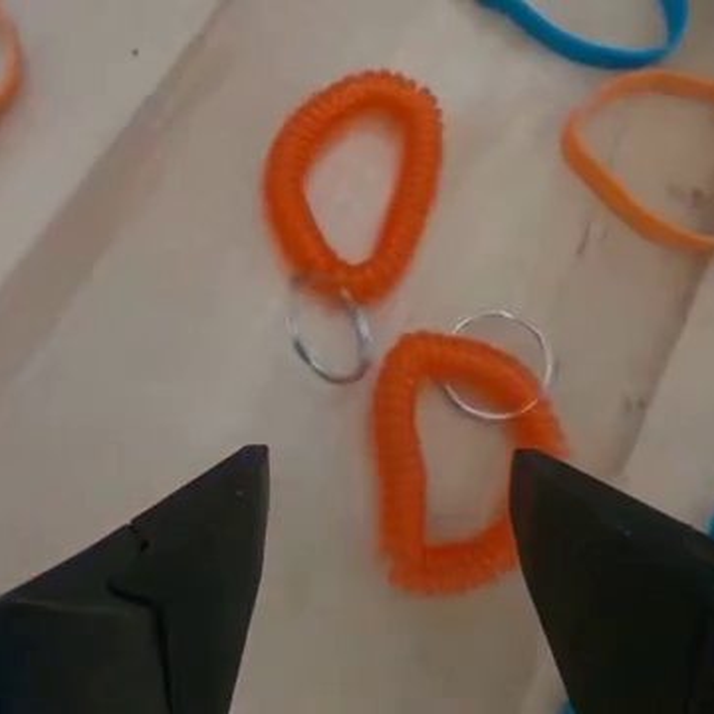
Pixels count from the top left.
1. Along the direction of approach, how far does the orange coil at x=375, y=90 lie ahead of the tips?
about 7.4 centimetres
